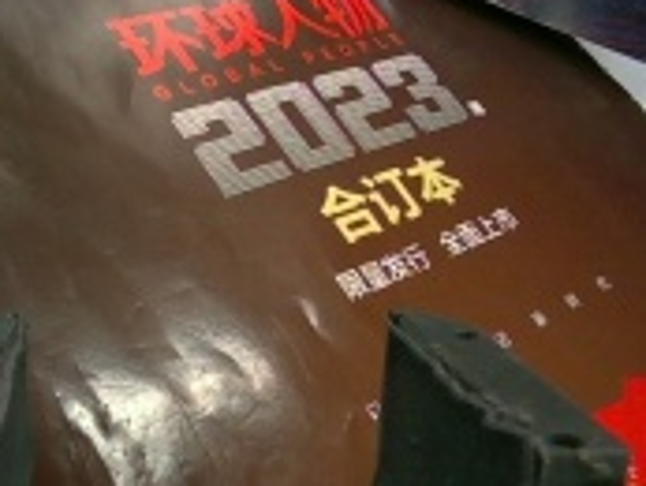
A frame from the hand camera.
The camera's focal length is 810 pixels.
I'm checking: the point at (54, 308) further than 20 cm from the camera? Return a boolean. false
Between the point at (629, 13) and the point at (207, 170), what's closest to the camera? the point at (207, 170)
With the point at (98, 472) as zero, what's the depth of the point at (76, 196) (centimeters)? 2.7 cm
Estimate the distance from the camera to the point at (498, 383). (Unit: centimeters) 8.5 cm
At what distance from the camera does the point at (599, 87) appear (centimeters)? 25.2 cm
Based on this photo, what's the distance between the point at (207, 170) and the point at (599, 87) (centimeters)? 13.5 cm
